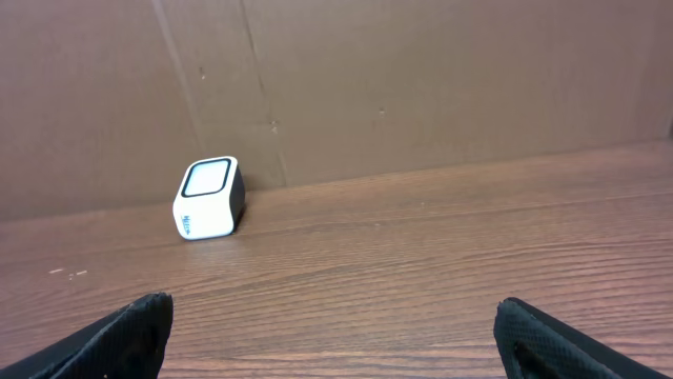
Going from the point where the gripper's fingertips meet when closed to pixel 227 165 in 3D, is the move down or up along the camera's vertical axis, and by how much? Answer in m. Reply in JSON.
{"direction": "up", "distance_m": 0.072}

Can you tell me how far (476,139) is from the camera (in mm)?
599

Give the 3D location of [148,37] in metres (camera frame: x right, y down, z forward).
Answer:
(-0.308, -0.252, 0.564)

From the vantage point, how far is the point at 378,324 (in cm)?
32.1

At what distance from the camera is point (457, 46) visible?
538 mm

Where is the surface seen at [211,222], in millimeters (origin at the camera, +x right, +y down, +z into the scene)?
(-183, 52, 512)

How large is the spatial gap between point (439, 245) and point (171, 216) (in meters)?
0.47

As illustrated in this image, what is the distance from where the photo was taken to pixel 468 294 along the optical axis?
0.34 m

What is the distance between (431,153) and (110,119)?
1.960 feet

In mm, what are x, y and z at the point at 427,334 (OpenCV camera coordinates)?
(84, 130, 302)

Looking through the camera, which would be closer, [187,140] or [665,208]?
[665,208]

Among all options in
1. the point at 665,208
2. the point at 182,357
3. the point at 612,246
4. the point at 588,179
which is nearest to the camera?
the point at 182,357

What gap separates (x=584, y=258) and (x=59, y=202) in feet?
3.04

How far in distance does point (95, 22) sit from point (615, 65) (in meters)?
0.84

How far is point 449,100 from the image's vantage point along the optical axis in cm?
57.4

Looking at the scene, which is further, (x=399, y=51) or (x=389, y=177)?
(x=389, y=177)

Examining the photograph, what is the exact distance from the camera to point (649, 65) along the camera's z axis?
0.53 meters

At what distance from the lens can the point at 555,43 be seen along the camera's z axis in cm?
52.5

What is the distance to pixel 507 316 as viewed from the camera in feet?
0.29

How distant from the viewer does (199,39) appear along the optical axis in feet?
1.84

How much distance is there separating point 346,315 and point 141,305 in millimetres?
280

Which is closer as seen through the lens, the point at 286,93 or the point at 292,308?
the point at 292,308

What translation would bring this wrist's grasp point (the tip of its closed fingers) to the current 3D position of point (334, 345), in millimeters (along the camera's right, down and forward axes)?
(2, 108, 213)

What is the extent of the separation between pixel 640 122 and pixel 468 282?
48.0cm

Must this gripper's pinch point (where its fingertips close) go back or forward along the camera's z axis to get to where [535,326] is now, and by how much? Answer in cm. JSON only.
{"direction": "back", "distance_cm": 1.9}

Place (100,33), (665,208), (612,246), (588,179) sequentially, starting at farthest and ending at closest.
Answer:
(100,33) → (588,179) → (665,208) → (612,246)

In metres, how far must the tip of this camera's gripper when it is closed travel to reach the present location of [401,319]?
0.25
